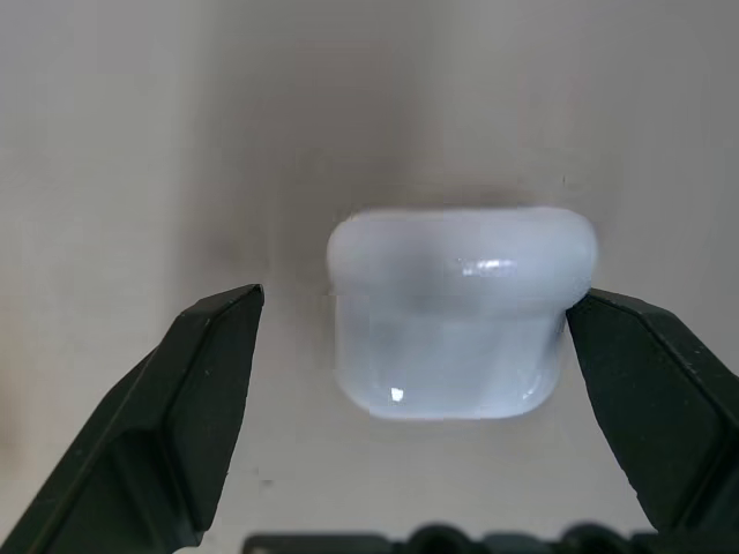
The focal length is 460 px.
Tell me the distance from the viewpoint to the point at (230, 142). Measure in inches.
around 4.0 in
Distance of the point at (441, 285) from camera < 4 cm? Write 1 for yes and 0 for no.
0
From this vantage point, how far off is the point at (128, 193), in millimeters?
around 105 mm
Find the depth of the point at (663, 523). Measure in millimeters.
around 69 mm
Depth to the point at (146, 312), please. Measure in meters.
around 0.112 m
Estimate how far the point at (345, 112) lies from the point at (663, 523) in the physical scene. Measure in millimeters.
around 95 mm
